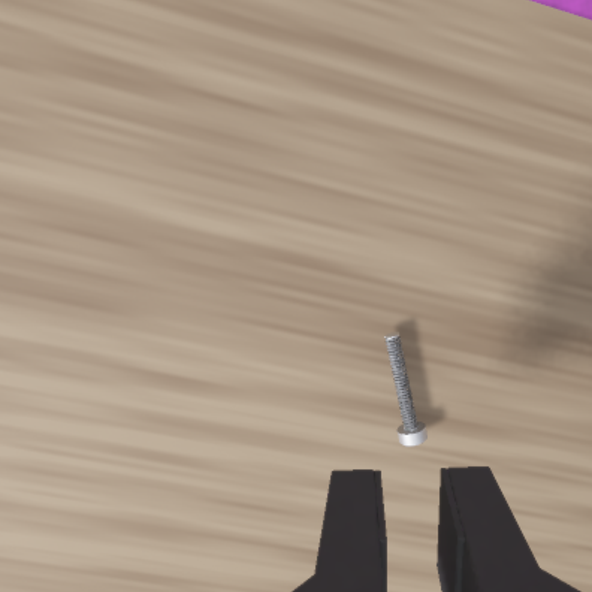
the bolt at [404, 395] approach depth from fingertips = 4.4 centimetres.
the surface at [8, 365] forward offset from fingertips along the tool axis = 4.2 centimetres.
the surface at [263, 449] lateral displacement relative to the gripper = Left by 3.4 centimetres.
forward reach from the gripper tips to the surface at [263, 449] = 4.4 centimetres.
fingertip distance (the surface at [88, 449]) = 8.9 centimetres.
